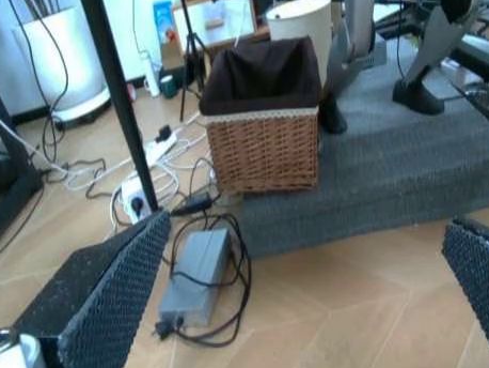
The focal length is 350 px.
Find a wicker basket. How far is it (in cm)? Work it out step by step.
Location: (264, 150)
Edge pixels: (212, 152), (316, 148)
Span in pixels = √((316 − 212)² + (152 − 148)²) = 104 px
Physical span ≈ 28.7 cm
Depth = focal length × physical span ÷ span in pixels = 350 × 28.7 ÷ 104 = 96.6 cm
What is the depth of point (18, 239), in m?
1.386
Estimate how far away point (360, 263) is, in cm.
89.8
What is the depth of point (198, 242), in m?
1.017
